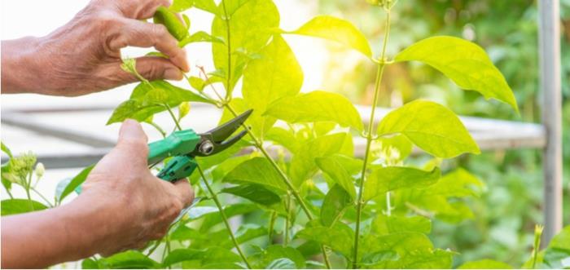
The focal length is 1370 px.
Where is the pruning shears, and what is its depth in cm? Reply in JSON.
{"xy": [193, 148], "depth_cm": 140.1}
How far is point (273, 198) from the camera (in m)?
1.510
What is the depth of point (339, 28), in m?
1.356
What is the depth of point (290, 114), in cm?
137.9
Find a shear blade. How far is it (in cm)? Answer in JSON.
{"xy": [221, 136], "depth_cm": 143.2}
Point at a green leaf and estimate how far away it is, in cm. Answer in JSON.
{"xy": [461, 65], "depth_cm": 134.9}
